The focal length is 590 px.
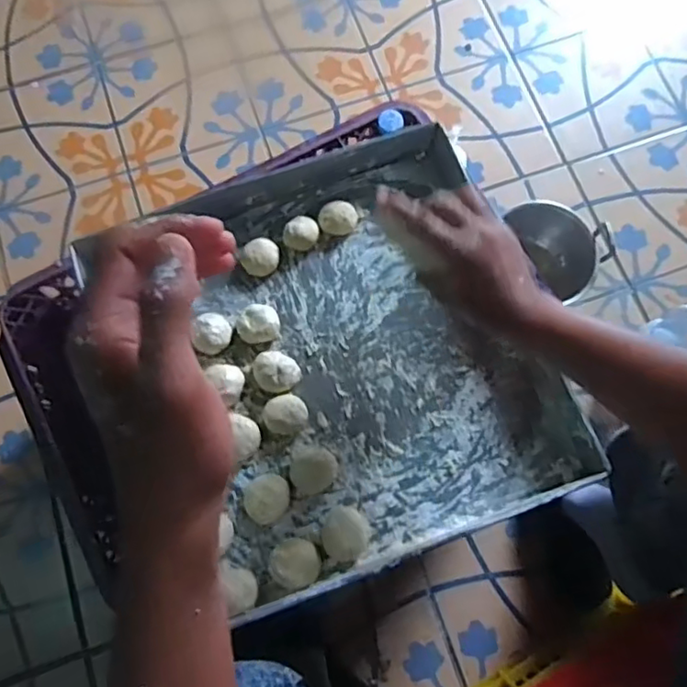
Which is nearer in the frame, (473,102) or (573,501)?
(573,501)

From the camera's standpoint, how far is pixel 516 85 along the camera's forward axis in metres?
1.102

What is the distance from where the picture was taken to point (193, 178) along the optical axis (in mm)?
1057

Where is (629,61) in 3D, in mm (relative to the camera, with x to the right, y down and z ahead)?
(548, -541, 1128)

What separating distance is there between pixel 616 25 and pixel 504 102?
0.303 meters

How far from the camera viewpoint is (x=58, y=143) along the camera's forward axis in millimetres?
1065

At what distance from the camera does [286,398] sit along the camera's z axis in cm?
65.1

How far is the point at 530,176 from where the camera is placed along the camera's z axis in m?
1.062

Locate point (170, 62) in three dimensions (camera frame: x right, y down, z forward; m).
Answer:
(-0.336, -0.544, 1.143)

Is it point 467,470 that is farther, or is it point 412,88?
point 412,88

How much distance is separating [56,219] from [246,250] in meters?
0.531

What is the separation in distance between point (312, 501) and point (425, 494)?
12.2 centimetres

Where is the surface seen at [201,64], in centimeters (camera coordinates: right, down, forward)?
(-26.9, -52.9, 111.9)

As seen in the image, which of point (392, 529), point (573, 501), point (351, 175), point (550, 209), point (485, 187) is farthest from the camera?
point (485, 187)

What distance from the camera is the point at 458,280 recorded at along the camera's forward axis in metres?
0.510

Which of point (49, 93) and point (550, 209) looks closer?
point (550, 209)

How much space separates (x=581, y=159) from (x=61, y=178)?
93.5cm

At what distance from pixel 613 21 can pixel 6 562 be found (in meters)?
1.455

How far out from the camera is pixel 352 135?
78.0 centimetres

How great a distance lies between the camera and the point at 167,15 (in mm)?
1187

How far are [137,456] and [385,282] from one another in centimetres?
49.8

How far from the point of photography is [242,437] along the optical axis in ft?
2.090

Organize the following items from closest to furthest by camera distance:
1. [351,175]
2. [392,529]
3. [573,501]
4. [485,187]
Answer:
[392,529] → [351,175] → [573,501] → [485,187]
